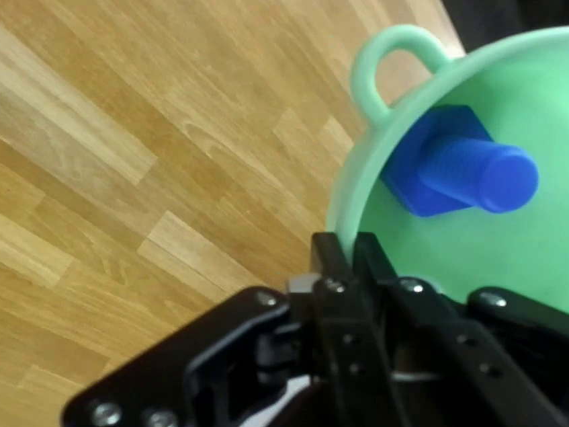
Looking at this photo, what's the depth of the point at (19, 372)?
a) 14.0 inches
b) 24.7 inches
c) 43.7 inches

a)

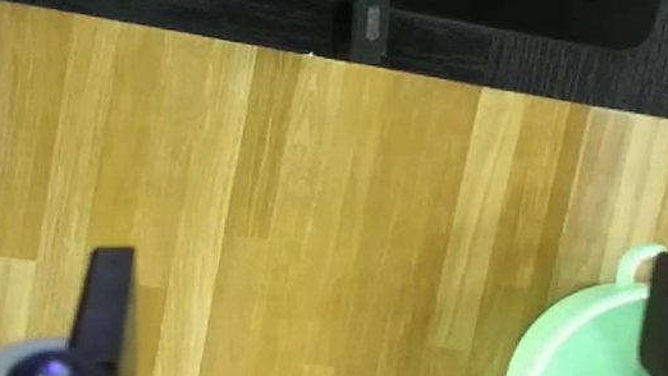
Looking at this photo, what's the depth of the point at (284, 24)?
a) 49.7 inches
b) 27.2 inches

a)

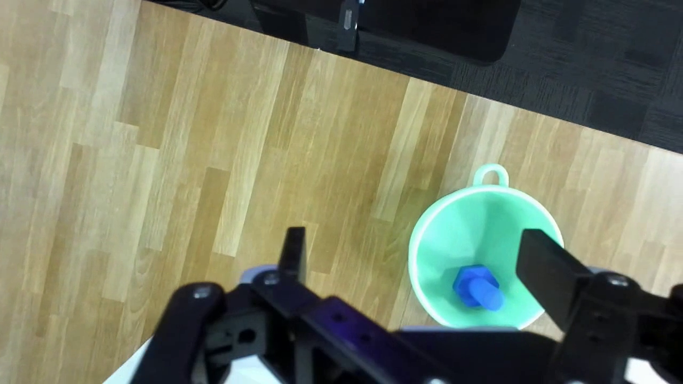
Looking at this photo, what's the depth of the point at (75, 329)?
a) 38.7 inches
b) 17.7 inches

b)

